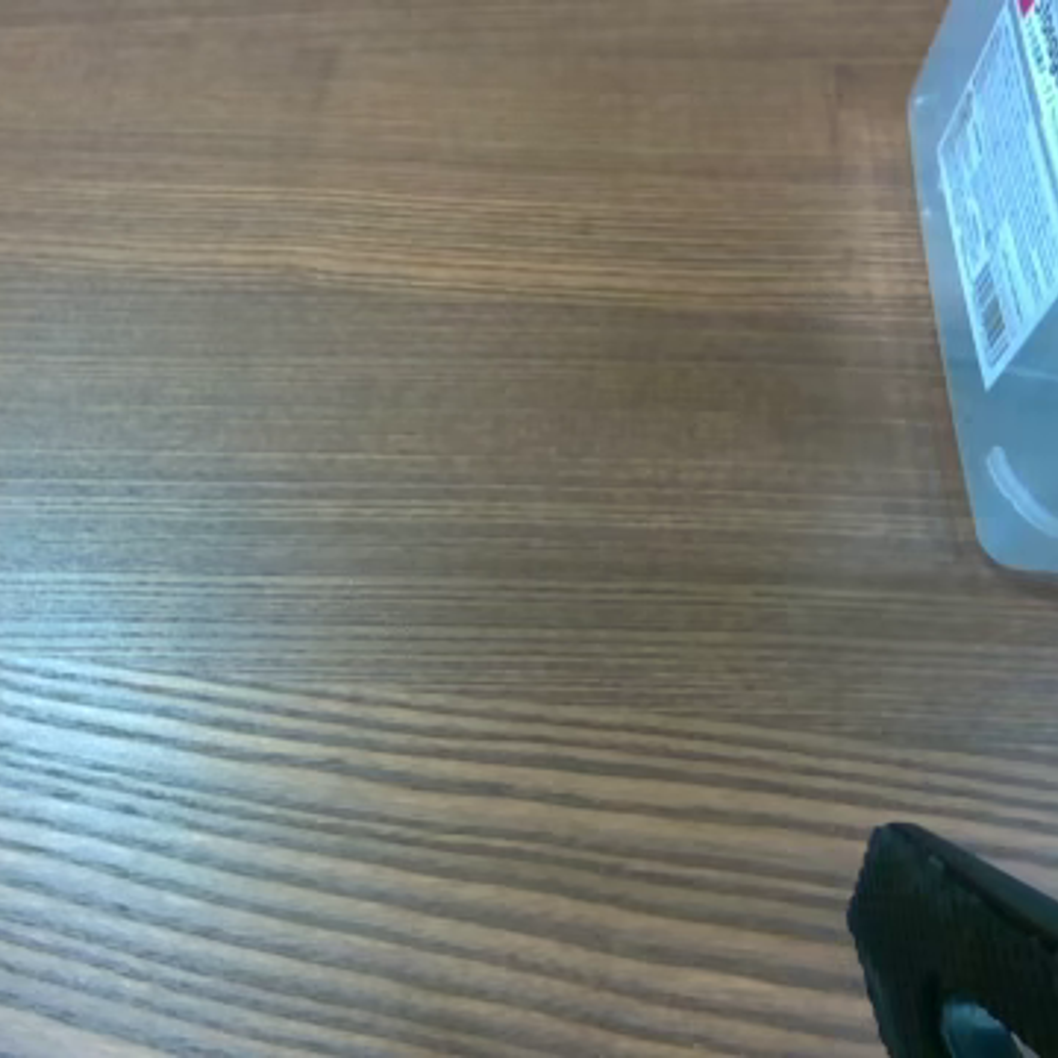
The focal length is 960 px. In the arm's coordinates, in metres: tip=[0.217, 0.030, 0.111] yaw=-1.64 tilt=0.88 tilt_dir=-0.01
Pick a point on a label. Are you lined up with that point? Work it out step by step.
Label: at (1021, 166)
Going straight down, the gripper lands at: (446, 919)
Offset right in the picture ≈ 0.131 m
Offset up in the picture ≈ 0.153 m
Picture right, in the arm's axes = (cos(yaw), sin(yaw)) = (cos(-1.64), sin(-1.64)) = (-0.069, -0.998)
Picture up, in the arm's axes = (-sin(yaw), cos(yaw)) = (0.998, -0.069)
Move = offset right × picture right + offset up × picture up = 0.131 × (-0.069, -0.998) + 0.153 × (0.998, -0.069) = (0.144, -0.141) m
Goal = tip + move = (0.217, 0.030) + (0.144, -0.141) = (0.361, -0.111) m
Distance to move = √(0.144² + (-0.141)²) = 0.202 m
Lined up (within 0.02 m)? 0.202 ≥ 0.02, so no
